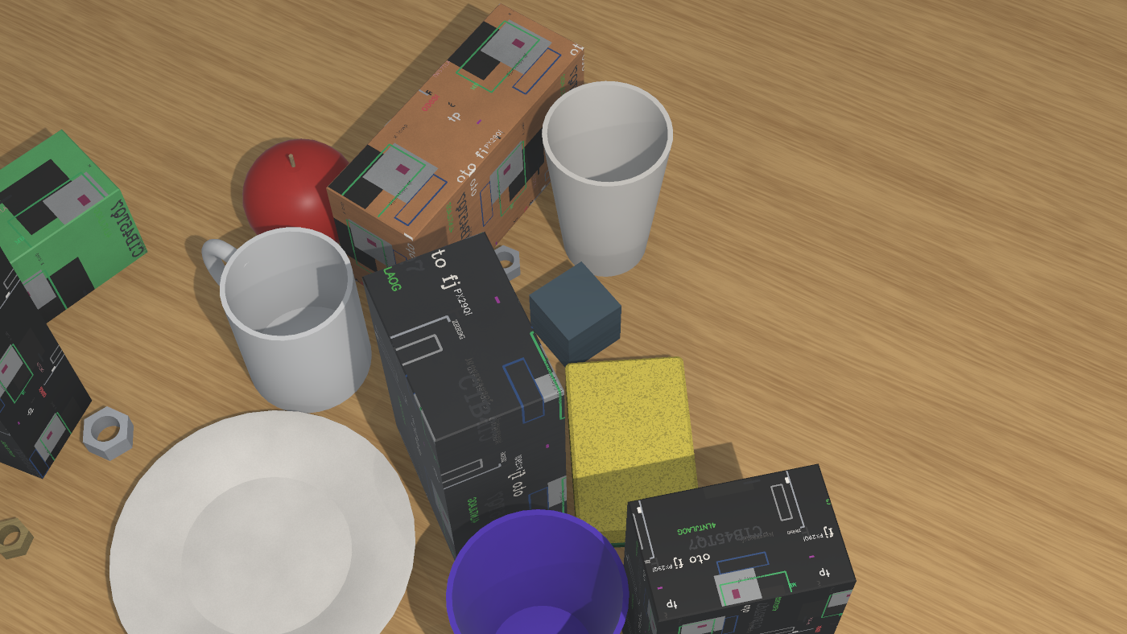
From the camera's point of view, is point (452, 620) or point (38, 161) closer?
point (452, 620)

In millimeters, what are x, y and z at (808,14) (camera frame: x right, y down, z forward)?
(171, -212, 1084)

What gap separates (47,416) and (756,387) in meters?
0.415

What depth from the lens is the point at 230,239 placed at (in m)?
0.994

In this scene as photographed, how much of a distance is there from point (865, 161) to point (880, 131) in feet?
0.089

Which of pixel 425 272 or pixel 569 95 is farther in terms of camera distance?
pixel 569 95

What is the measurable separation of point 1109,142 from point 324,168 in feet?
1.683

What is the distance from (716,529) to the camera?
2.326 ft

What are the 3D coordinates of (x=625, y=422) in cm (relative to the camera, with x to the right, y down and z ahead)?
(3.6, 6.1, 89.3)

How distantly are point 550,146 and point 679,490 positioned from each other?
21.2 cm

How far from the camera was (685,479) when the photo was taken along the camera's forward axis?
2.870ft

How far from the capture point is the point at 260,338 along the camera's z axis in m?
0.855

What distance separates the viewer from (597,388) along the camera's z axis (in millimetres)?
905

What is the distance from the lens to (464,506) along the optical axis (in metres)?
0.807

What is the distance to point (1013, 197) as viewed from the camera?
39.52 inches

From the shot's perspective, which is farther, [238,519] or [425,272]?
[238,519]

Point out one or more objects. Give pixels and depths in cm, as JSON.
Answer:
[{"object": "sponge", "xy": [627, 437], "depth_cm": 88.9}]

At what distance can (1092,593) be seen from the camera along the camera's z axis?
0.868 meters
